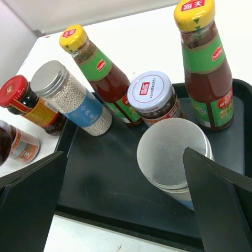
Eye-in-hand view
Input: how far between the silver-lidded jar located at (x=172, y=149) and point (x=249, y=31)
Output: My estimate is 32.5 centimeters.
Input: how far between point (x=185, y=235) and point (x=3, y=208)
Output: My estimate is 24.1 centimeters.
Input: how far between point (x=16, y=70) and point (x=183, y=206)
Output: My estimate is 76.2 centimeters.
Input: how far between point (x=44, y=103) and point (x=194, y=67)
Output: My estimate is 29.2 centimeters.
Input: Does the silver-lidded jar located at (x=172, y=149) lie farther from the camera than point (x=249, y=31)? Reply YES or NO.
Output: NO.
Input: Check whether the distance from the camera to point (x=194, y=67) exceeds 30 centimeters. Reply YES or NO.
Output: NO.
